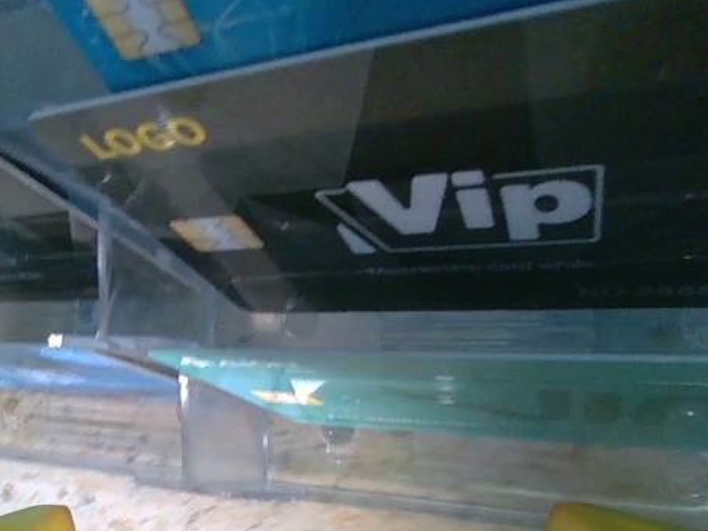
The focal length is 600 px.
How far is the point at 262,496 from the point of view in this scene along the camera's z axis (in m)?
0.129

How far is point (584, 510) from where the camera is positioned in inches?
3.36

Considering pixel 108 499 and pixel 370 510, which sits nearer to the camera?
pixel 370 510

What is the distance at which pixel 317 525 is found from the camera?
123 millimetres

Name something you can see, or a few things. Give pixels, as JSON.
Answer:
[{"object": "teal card", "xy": [499, 396]}, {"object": "clear rack", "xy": [222, 445]}, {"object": "black card", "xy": [468, 207]}]

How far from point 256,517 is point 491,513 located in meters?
0.051

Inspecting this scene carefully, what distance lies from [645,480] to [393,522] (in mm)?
47

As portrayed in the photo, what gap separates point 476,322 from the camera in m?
0.112

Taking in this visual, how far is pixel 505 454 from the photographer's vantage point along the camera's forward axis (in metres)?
0.113

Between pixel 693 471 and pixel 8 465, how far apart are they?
163 mm

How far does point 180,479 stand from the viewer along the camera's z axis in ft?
0.447

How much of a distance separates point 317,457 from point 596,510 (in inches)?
2.29

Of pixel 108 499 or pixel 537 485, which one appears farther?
pixel 108 499

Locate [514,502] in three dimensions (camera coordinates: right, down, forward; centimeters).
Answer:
(3.0, 4.4, 11.1)

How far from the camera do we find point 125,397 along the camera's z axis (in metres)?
0.145

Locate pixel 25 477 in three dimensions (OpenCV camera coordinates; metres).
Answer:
(-0.090, 0.058, 0.153)

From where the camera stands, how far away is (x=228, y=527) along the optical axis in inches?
5.13
